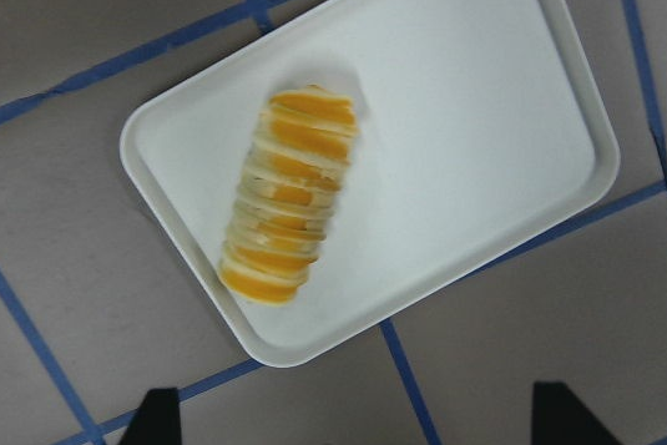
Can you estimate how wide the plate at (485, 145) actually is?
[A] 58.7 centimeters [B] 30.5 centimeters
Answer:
B
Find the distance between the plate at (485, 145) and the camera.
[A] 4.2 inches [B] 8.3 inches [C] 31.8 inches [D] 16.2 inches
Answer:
D
